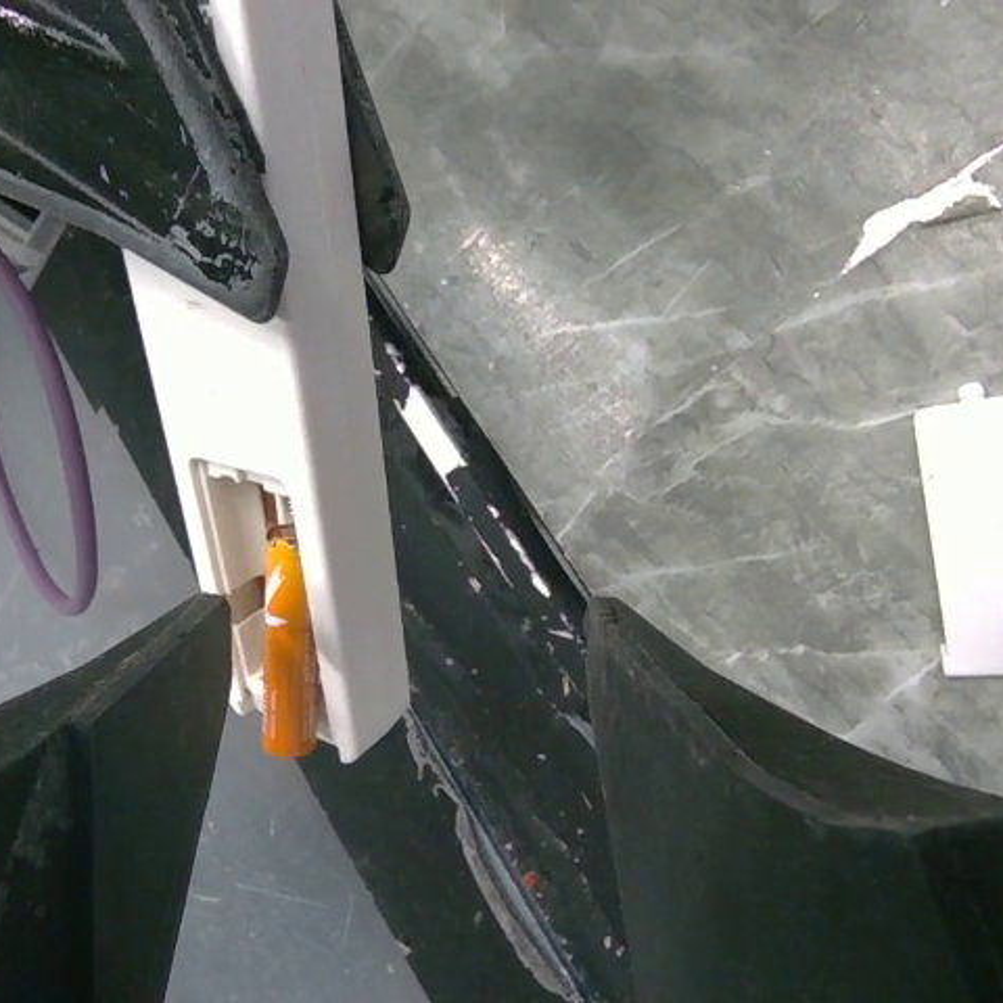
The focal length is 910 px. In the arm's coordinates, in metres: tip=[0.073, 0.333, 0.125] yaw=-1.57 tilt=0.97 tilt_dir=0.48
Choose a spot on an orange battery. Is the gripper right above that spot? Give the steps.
Orange battery: pixel (289, 663)
Going straight down, the gripper lands at: (658, 547)
Offset right in the picture: about -0.024 m
Offset up in the picture: about -0.012 m
Picture right, in the arm's axes = (cos(yaw), sin(yaw)) = (cos(-1.57), sin(-1.57)) = (0.001, -1.000)
Picture up, in the arm's axes = (-sin(yaw), cos(yaw)) = (1.000, 0.001)
Move = offset right * picture right + offset up * picture up = -0.024 * (0.001, -1.000) + (-0.012) * (1.000, 0.001) = (-0.012, 0.024) m
Target = tip + move = (0.073, 0.333) + (-0.012, 0.024) = (0.061, 0.357) m
Length of the move = sqrt((-0.012)^2 + 0.024^2) = 0.027 m
Lined up (within 0.02 m)? 0.027 >= 0.02, so no
